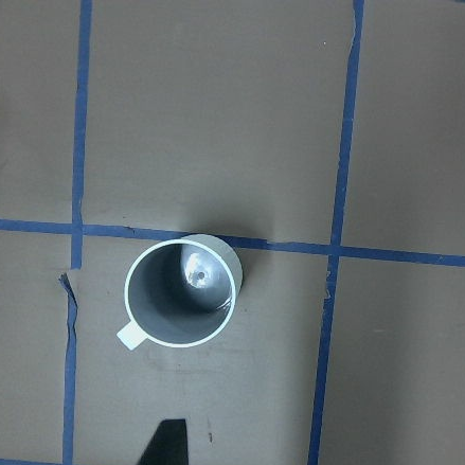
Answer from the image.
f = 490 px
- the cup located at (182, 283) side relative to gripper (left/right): Left
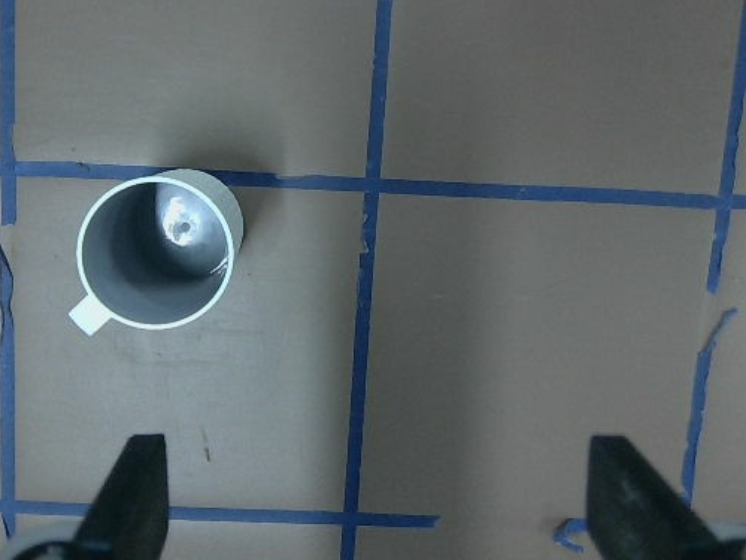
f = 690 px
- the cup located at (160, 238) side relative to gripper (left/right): Left
